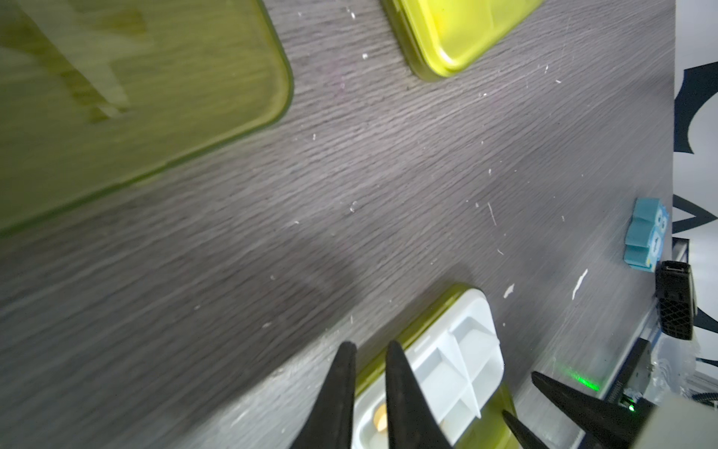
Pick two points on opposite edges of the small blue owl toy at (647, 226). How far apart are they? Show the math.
True span ≈ 7.6 cm
Endpoints: (638, 269), (654, 198)
Span in pixels = √((654 - 638)² + (269 - 198)²) = 73 px
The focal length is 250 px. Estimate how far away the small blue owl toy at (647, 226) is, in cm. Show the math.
Distance = focal length × true span / span in pixels = 250 × 7.6 / 73 = 26.0 cm
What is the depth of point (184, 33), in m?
0.072
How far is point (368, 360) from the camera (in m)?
0.120
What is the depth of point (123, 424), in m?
0.076
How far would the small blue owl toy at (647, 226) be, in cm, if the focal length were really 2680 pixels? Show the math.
Distance = focal length × true span / span in pixels = 2680 × 7.6 / 73 = 279.0 cm
